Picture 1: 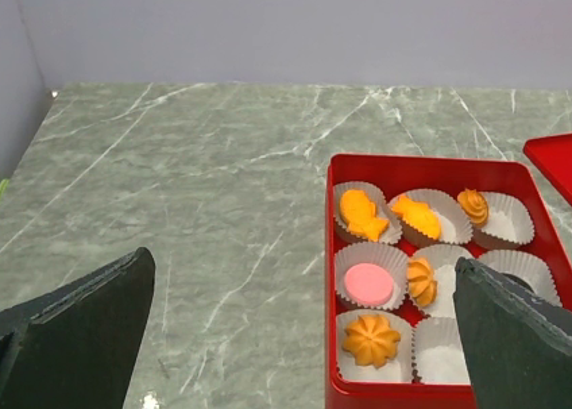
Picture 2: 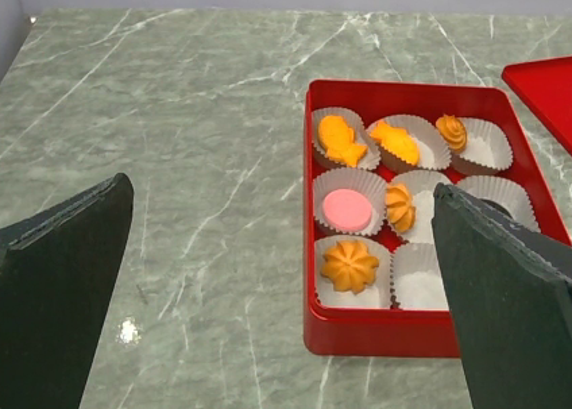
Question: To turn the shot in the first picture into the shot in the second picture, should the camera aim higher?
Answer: No

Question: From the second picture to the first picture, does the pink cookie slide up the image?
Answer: No

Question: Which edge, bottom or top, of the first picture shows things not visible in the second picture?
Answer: Top

